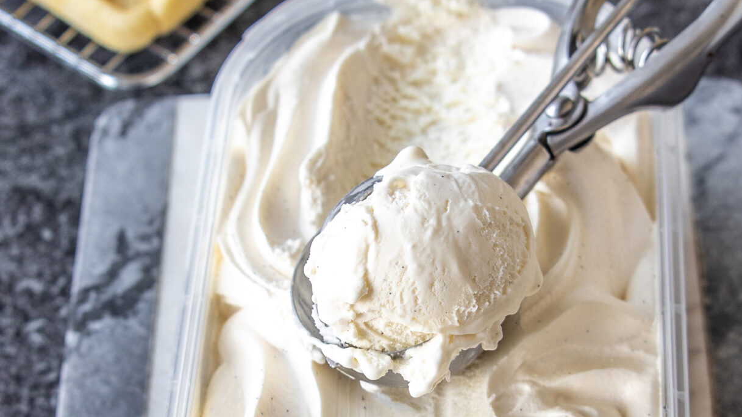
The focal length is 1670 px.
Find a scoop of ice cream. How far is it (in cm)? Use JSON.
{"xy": [420, 270], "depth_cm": 35.8}
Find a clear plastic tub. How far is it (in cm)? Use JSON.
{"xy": [185, 409], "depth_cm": 38.8}
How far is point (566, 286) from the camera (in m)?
0.40
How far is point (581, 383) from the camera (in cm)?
38.7
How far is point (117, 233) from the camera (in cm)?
45.7
